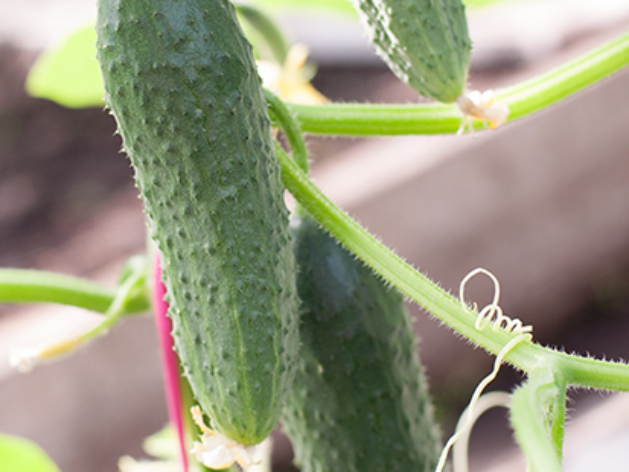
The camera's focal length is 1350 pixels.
So how far is the thick green stem at (401, 270) from the hanging cucumber at (203, 178)?
A: 3.8 cm
B: 1.9 cm
C: 2.7 cm
D: 5.5 cm
Answer: D
